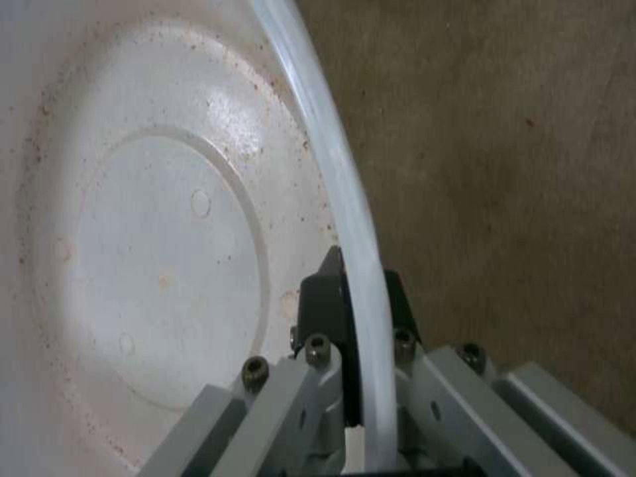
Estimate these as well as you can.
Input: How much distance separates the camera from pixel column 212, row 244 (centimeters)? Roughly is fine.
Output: 18 centimeters
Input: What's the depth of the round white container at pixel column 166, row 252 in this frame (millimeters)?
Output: 184 millimeters
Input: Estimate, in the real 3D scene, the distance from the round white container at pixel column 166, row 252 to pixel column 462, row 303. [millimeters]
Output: 676 millimeters
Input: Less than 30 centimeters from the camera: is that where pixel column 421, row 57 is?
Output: no
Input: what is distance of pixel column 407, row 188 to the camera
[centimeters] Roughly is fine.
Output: 73 centimeters
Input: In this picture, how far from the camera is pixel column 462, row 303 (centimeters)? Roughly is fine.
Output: 71 centimeters
